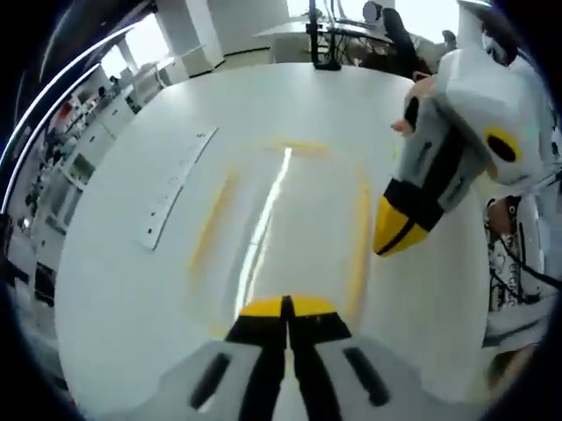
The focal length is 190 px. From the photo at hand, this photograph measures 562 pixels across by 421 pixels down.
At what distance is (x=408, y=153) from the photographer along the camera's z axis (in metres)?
0.10

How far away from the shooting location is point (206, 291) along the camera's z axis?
20.2 cm

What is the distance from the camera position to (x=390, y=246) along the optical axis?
138mm

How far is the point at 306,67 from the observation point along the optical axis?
49.6 centimetres

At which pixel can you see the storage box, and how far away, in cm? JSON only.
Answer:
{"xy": [284, 210], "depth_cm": 24.4}

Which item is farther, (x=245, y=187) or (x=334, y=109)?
(x=334, y=109)

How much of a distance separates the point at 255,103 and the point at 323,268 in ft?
1.30

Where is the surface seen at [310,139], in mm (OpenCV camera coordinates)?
(44, -125, 305)

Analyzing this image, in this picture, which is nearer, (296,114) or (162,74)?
(296,114)

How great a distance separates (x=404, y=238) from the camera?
12.9 centimetres

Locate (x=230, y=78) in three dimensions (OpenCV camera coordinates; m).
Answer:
(-0.198, -0.480, 0.527)

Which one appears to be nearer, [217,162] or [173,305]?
[173,305]

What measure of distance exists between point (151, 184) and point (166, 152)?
0.308 ft

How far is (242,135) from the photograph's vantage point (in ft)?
1.09

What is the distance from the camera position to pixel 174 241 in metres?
0.24

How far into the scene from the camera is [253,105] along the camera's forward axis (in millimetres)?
388

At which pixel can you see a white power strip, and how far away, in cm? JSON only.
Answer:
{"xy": [174, 191], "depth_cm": 28.8}

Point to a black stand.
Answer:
(314, 35)

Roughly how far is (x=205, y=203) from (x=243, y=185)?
6.6cm

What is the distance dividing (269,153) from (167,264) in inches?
9.46

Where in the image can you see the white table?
(132, 289)
